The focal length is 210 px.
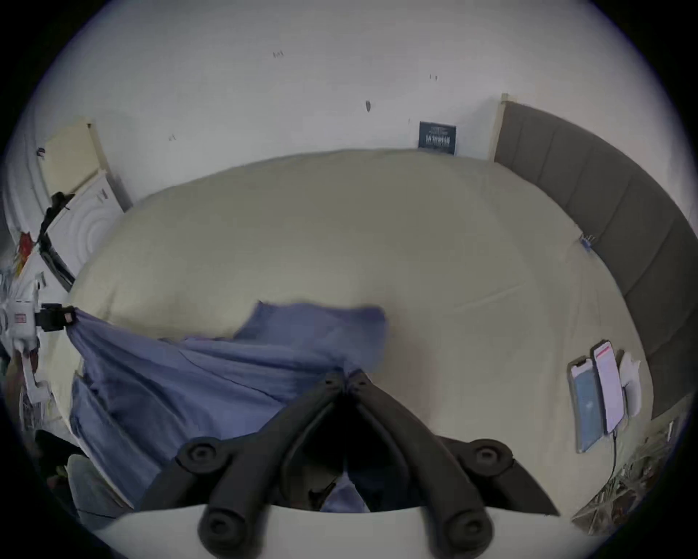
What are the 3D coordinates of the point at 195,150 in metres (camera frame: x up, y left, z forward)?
(0.672, 0.799, 0.735)

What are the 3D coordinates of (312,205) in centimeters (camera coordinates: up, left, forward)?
(18.1, 8.9, 47.5)

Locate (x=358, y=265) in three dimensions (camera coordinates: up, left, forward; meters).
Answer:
(0.023, -0.015, 0.333)

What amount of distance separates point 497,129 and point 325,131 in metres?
0.808

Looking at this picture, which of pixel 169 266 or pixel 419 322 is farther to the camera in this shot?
pixel 169 266

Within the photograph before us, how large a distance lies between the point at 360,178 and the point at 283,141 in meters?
0.498

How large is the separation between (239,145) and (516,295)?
1.155 meters

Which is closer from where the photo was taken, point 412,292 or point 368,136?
point 412,292

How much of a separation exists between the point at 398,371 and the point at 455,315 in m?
0.115

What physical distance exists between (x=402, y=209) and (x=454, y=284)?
0.748 feet

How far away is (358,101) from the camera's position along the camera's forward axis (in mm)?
649

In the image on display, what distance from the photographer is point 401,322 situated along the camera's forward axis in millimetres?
264

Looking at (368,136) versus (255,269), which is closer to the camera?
(255,269)

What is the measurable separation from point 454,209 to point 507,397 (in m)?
0.423

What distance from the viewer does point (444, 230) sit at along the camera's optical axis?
0.391m

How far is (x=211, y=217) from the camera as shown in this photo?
485 mm

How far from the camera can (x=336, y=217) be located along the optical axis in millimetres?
432

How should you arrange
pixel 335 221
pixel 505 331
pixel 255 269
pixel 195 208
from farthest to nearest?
1. pixel 195 208
2. pixel 335 221
3. pixel 255 269
4. pixel 505 331

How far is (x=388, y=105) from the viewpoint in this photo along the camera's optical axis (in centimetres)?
65.8

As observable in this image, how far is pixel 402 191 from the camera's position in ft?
1.687

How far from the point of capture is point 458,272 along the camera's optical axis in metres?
0.314

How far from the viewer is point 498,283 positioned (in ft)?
0.957

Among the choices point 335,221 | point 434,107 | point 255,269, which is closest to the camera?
point 255,269
